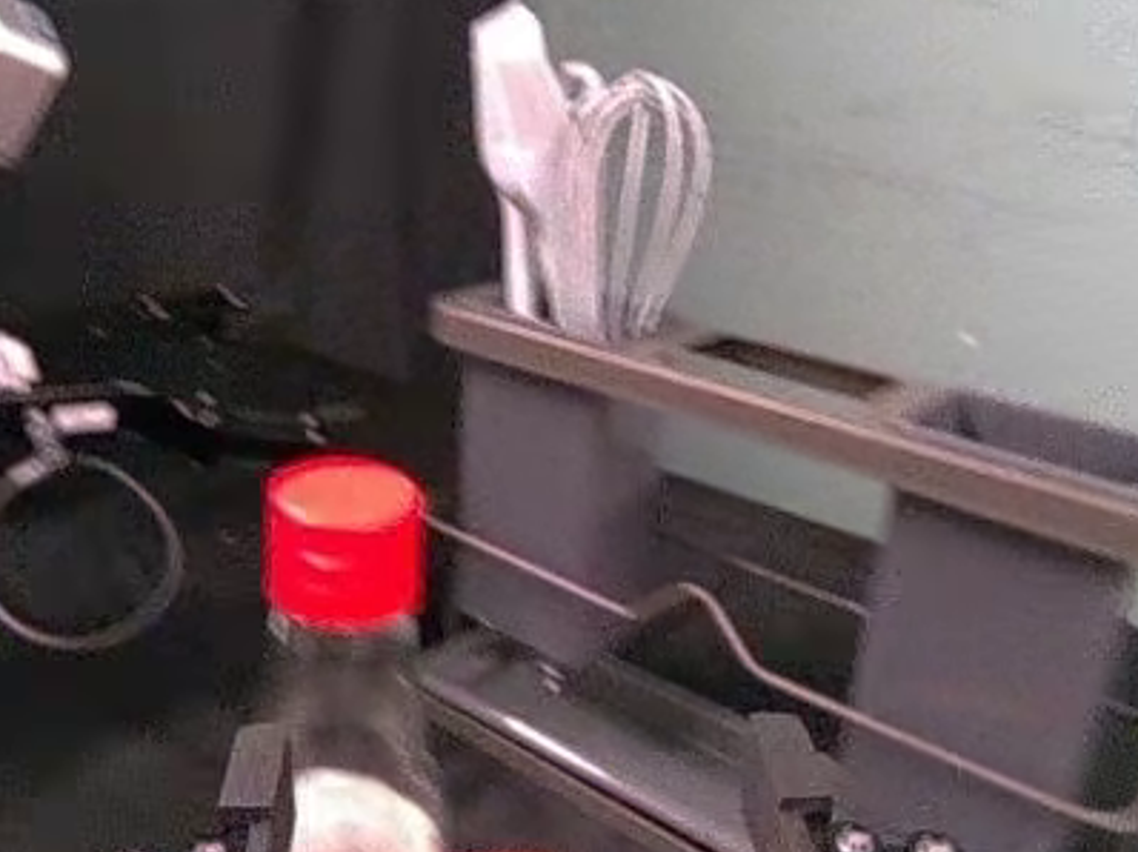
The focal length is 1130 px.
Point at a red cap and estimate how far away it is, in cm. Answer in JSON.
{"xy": [344, 518], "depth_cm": 20.8}
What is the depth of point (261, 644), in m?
0.471
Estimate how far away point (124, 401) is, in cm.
43.3
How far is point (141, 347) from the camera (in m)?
0.459
